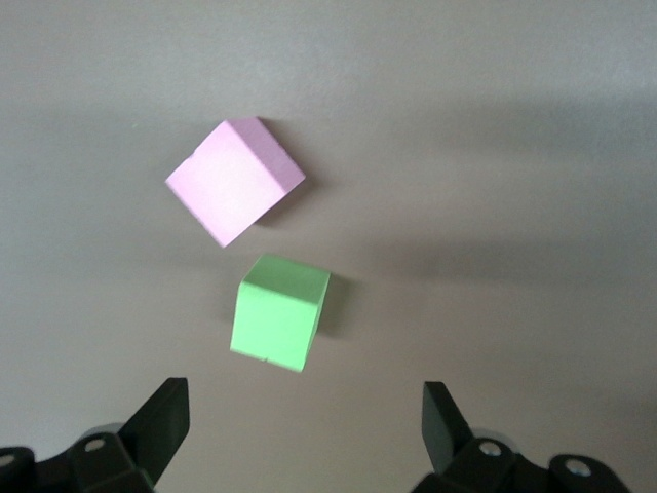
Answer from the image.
Q: What gripper opening do I need for the green cube in inches? Leave out the unit.
A: 2.5
